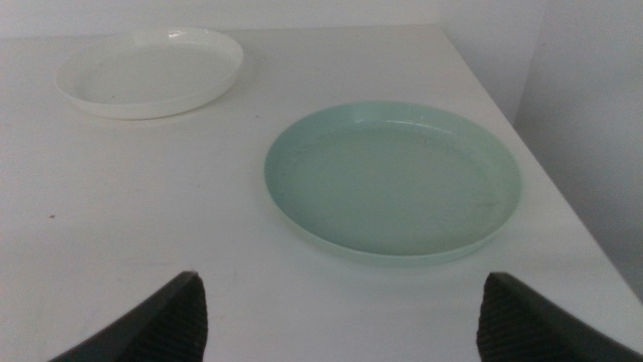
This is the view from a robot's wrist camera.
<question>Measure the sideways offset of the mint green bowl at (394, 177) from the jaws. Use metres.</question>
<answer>That's 0.049 metres to the right.</answer>
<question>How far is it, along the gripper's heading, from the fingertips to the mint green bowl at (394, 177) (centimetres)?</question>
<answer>23.0 centimetres forward.</answer>
